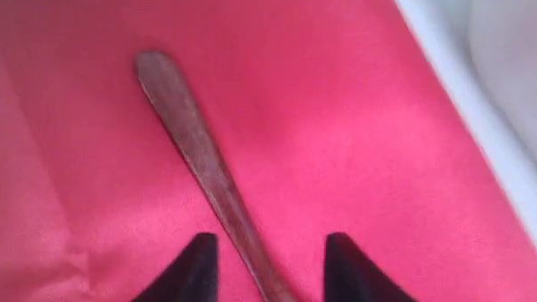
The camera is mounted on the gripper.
### the move, not forward, that aims the claw at the slim dark wooden spoon at (209, 178)? Measure in centimeters.
left 2.0 centimetres; up 0.8 centimetres

### Distance from the jaw tips to the slim dark wooden spoon at (209, 178) along the approach axis? Measure in centimeters.
roughly 3.6 centimetres

